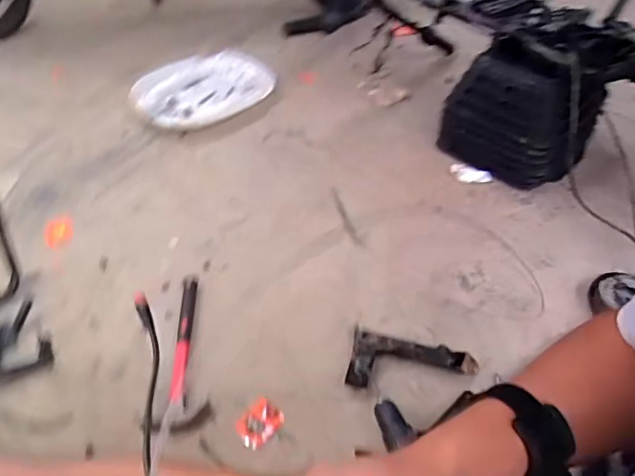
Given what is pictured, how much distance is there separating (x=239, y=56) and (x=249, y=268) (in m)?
0.72

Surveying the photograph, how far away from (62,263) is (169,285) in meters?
0.20

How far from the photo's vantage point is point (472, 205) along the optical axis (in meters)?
1.11

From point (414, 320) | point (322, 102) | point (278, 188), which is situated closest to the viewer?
point (414, 320)

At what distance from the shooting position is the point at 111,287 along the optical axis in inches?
36.60

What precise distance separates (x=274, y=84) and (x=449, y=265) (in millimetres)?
736

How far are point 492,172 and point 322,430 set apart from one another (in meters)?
0.68

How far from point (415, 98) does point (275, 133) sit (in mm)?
386

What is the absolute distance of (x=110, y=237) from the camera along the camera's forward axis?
1.00 m

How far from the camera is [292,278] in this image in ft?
3.17

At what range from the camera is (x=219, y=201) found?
1101 millimetres

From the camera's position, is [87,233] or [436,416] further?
[87,233]

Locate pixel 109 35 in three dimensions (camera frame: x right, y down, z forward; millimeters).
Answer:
(-659, -641, 1631)

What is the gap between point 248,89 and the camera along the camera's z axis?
4.529ft

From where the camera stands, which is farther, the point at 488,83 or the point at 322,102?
the point at 322,102

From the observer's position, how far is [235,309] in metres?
0.90

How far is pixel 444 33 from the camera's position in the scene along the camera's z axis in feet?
4.85

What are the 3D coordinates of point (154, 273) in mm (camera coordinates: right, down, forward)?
(-305, 66, 966)

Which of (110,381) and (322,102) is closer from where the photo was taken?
(110,381)

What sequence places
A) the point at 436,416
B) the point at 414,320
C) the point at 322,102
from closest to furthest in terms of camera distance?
the point at 436,416
the point at 414,320
the point at 322,102

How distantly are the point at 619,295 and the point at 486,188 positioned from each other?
0.34m

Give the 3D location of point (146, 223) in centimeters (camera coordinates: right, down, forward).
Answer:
(-34.3, -2.8, 103.5)

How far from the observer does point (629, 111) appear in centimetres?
139.8
